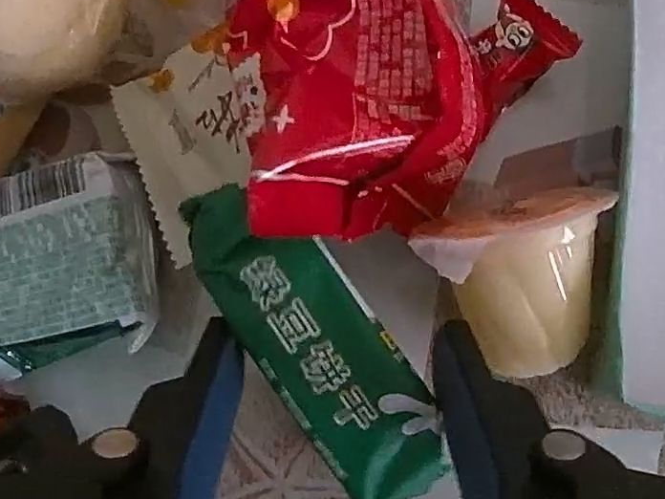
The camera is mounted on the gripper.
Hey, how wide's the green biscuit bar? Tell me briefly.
Looks like 2 cm.
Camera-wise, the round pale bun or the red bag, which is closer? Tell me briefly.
It looks like the red bag is nearer.
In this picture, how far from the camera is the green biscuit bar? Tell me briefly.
11 cm.
